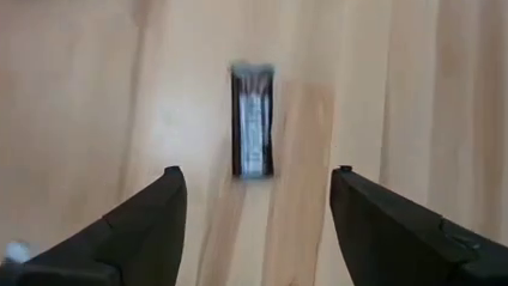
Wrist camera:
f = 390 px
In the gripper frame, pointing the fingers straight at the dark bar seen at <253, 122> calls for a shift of 0.8 cm right and 3.8 cm down.
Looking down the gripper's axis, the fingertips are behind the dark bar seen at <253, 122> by 15.0 cm.
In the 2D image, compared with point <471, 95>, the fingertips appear lower.
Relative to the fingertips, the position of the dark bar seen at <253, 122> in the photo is higher.
